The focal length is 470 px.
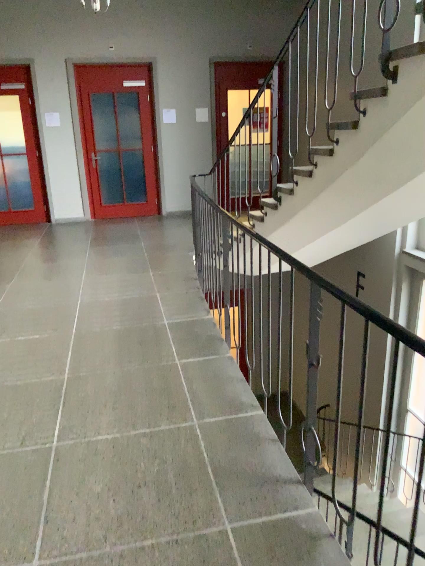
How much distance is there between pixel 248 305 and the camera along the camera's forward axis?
268cm

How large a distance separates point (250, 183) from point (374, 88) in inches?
75.5

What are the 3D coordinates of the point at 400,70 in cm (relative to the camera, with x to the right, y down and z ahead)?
(91, -99, 227)

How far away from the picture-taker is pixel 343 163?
2973 mm

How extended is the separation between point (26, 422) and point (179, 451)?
33.2 inches

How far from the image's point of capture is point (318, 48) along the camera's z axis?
9.97 feet

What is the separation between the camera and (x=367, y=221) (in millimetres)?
3727

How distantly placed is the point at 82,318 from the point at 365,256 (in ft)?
8.99

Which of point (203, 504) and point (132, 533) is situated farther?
point (203, 504)

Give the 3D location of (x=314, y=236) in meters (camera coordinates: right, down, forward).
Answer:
(0.88, -0.35, 4.06)

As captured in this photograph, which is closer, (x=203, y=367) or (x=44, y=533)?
(x=44, y=533)

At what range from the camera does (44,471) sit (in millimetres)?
2080

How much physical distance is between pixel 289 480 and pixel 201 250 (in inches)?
75.0

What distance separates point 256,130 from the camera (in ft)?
13.9

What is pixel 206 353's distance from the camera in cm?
315

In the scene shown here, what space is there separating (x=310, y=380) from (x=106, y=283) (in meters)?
3.20

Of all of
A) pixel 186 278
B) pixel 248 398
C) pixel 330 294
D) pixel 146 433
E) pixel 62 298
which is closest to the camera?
pixel 330 294

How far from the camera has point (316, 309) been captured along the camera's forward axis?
1.76m

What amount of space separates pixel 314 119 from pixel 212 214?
0.93 metres

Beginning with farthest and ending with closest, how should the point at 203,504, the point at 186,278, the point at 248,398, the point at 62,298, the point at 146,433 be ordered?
the point at 186,278, the point at 62,298, the point at 248,398, the point at 146,433, the point at 203,504

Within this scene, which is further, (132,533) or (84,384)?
(84,384)

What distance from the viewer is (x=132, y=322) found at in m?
3.69

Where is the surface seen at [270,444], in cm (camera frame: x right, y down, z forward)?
(28, 79, 222)
